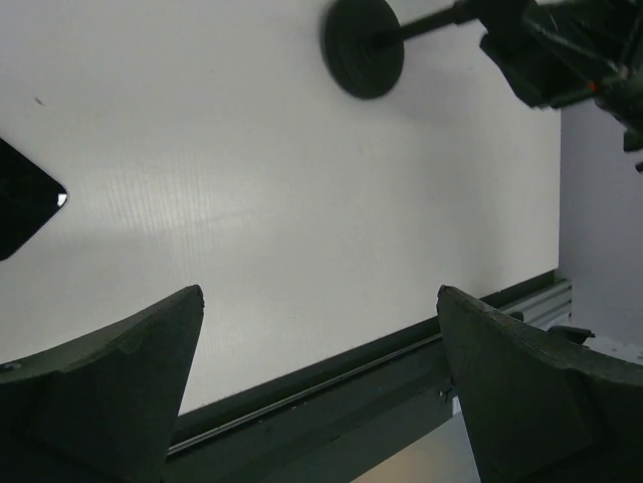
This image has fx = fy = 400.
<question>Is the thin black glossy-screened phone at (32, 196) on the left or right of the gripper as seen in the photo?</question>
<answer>Left</answer>
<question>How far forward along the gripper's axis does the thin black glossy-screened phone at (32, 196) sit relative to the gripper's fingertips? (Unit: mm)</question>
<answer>Roughly 123 mm</answer>
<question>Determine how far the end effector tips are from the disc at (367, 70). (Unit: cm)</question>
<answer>Roughly 35.3 cm</answer>
